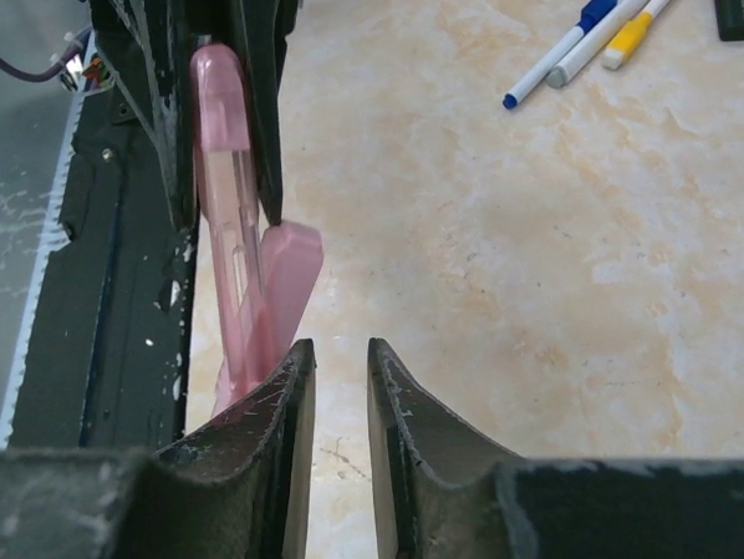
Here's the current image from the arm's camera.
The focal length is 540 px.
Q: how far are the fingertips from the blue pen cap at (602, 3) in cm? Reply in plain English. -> I'd put it at 32.1 centimeters.
